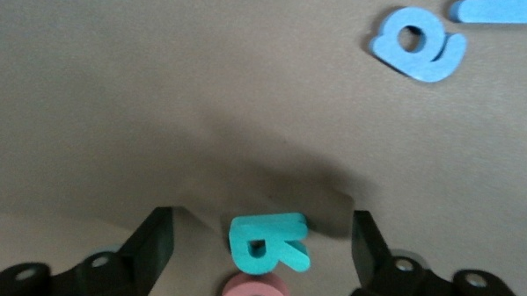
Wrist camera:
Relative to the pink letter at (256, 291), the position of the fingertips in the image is higher.
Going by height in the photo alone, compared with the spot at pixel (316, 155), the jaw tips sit lower.
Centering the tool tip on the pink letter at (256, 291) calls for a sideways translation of 2 mm to the left.
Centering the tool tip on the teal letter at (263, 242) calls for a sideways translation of 1 mm to the right.
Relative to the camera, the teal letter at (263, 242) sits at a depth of 151 mm.
